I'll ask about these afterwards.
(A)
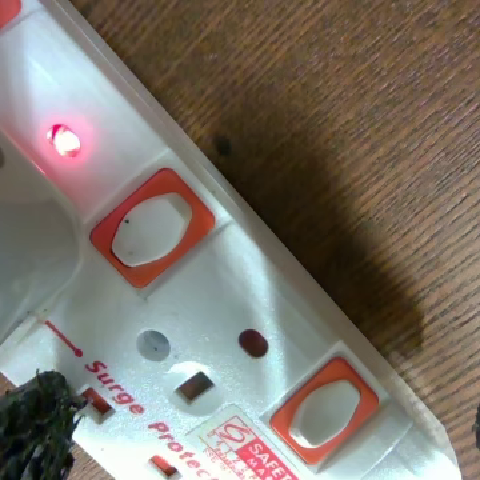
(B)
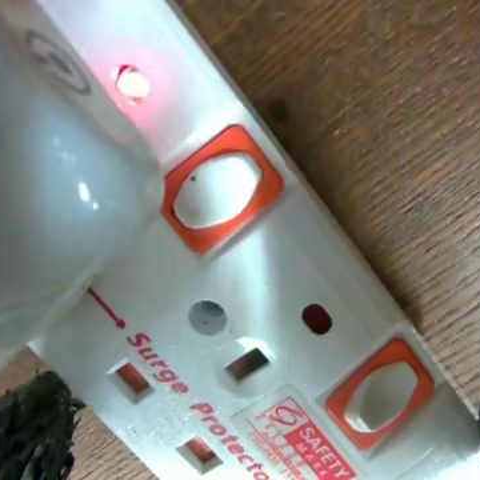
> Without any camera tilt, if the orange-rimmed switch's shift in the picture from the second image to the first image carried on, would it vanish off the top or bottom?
bottom
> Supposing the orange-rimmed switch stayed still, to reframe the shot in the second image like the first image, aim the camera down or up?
up
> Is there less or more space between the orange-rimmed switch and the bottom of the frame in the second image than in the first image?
more
